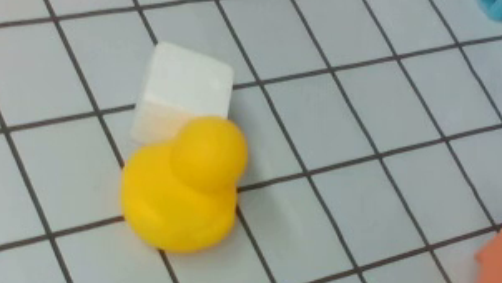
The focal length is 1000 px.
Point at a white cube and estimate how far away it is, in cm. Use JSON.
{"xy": [185, 82], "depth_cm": 40.4}
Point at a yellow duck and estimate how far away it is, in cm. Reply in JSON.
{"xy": [178, 182], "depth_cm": 38.2}
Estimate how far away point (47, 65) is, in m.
0.414
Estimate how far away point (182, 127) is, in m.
0.402
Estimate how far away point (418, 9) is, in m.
0.504
